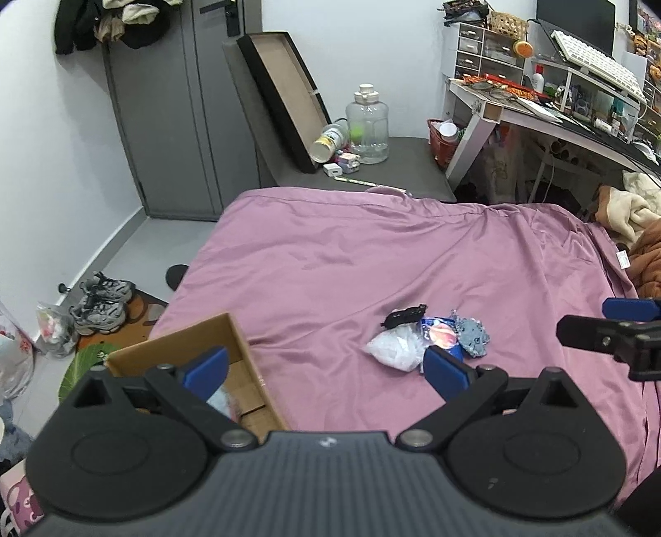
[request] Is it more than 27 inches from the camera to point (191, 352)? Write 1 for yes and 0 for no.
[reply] 0
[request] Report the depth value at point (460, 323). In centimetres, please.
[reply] 38.1 centimetres
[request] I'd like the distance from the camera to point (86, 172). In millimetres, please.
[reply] 1004 millimetres
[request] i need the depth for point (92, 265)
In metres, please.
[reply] 1.123 metres
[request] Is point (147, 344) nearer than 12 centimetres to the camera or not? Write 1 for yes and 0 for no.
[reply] 0
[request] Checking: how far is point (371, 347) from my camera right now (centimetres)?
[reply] 36.8 centimetres
